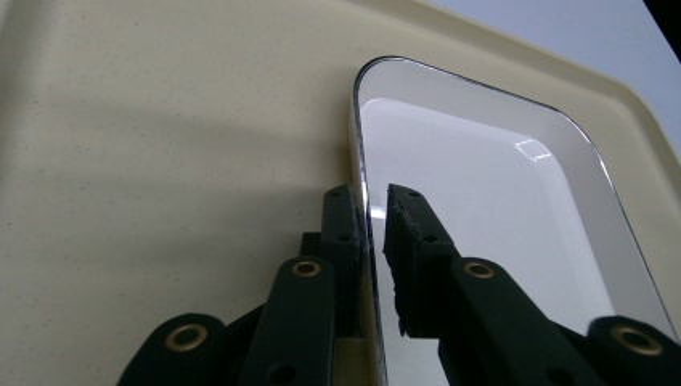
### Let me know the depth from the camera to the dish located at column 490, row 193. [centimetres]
17.2 centimetres

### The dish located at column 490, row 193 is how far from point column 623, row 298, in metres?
0.087 metres

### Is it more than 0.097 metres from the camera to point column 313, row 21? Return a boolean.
True

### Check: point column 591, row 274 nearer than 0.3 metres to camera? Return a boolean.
True

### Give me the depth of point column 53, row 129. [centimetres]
9.9 centimetres

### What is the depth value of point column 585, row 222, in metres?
0.193 metres

